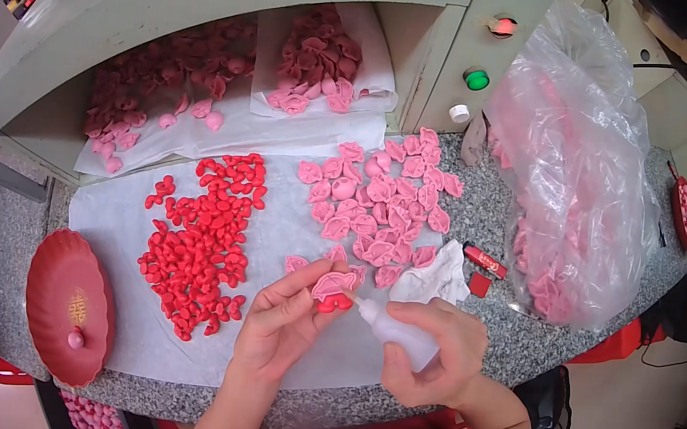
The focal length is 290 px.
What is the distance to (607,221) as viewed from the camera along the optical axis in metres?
0.261

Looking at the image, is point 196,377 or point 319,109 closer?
point 196,377

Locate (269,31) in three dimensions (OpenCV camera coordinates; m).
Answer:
(-0.120, -0.308, 0.406)

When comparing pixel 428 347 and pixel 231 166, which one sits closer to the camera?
pixel 428 347

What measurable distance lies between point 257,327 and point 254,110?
29.1cm

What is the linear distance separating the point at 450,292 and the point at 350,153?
223mm

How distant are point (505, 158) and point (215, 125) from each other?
0.434 metres

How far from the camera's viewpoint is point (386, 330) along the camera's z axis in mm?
191

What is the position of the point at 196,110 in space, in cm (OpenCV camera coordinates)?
(-21.6, -15.5, 37.1)

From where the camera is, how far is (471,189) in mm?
391

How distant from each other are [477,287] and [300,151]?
30.0 cm

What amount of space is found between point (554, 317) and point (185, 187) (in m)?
0.566

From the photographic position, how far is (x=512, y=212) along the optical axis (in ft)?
1.255

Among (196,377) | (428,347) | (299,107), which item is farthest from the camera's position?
(299,107)

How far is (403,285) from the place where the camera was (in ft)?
1.134

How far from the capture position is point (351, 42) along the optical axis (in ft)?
1.294

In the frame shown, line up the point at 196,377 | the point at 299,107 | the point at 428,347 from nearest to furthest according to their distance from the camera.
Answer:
the point at 428,347
the point at 196,377
the point at 299,107

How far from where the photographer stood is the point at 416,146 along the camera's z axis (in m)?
0.390

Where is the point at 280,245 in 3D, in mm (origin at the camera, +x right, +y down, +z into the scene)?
(-78, 39, 354)

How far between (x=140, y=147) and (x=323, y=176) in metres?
0.298

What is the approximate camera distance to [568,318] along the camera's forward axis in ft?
1.016

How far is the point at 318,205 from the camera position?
0.364m

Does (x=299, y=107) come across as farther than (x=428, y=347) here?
Yes
